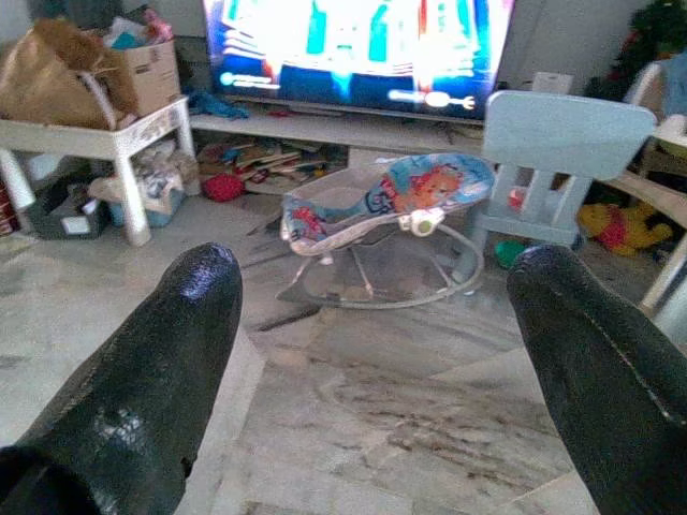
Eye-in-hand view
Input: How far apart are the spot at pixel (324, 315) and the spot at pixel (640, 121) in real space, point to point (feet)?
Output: 3.0 ft
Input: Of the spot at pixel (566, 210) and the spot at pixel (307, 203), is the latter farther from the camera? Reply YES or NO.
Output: YES
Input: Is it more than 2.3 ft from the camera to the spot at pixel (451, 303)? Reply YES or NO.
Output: YES
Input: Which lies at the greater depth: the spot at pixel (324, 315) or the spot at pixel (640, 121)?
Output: the spot at pixel (324, 315)
